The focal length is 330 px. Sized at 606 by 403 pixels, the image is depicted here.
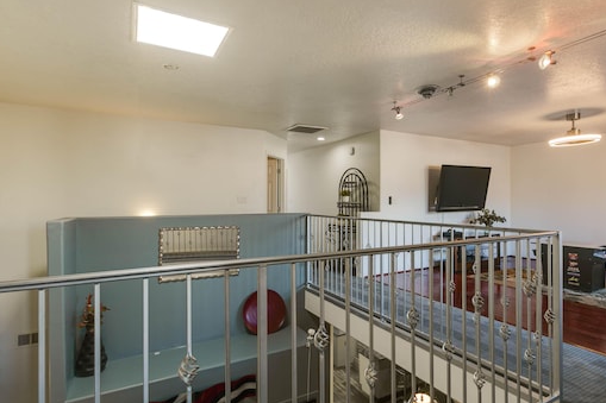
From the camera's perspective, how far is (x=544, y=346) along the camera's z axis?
8.79 ft

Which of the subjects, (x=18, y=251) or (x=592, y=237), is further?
(x=592, y=237)

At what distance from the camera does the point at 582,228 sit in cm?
581

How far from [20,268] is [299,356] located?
3684mm

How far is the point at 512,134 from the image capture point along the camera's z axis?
19.0 feet

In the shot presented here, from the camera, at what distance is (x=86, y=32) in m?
2.52

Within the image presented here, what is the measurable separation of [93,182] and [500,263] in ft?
22.8

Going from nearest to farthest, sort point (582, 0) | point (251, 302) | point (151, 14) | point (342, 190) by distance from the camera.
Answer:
point (582, 0)
point (151, 14)
point (251, 302)
point (342, 190)

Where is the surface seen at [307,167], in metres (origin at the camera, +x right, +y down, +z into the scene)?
(0.16, -0.81, 7.80)

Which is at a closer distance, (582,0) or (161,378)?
(582,0)

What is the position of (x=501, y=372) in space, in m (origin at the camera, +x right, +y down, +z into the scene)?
(1.46, 1.25, 2.29)

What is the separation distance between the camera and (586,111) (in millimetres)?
4158

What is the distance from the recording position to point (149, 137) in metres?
5.08

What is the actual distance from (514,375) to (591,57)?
8.72ft

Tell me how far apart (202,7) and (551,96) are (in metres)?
3.81

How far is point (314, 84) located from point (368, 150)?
8.47 ft

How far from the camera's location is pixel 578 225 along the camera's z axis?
19.3 ft

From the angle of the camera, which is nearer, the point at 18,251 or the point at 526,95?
the point at 526,95

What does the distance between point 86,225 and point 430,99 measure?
4.37 metres

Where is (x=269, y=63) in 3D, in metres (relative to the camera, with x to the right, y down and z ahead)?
(-0.27, -1.21, 2.96)

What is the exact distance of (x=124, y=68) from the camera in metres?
3.18

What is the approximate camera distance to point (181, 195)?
5.24 metres

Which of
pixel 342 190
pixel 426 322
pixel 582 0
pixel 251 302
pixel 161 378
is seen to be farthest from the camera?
pixel 342 190
